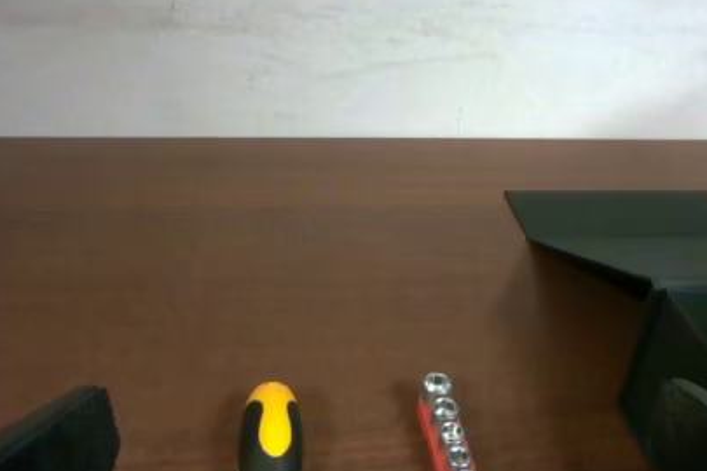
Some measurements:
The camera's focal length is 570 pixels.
[request] Looking at the image, is the screwdriver situated on the gripper's left or right?
[reply] left
[request] Please tell me if, in the camera image, the end effector must shift up or down to be aimed at the screwdriver.
[reply] down
[request] Looking down the gripper's axis, how far ahead of the tips is the screwdriver? (Unit: centimetres)
[reply] 11.1 centimeters
